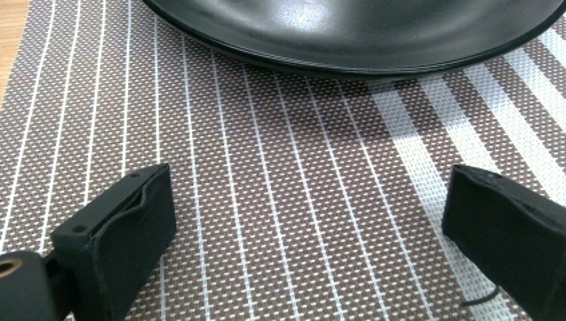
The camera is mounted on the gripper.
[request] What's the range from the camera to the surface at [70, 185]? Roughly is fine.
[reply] 4 in
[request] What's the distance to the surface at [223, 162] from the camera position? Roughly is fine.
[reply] 4 in
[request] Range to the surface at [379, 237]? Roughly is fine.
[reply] 4 in
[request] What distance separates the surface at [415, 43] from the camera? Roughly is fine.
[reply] 5 in
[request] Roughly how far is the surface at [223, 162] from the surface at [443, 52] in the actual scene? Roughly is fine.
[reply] 4 in
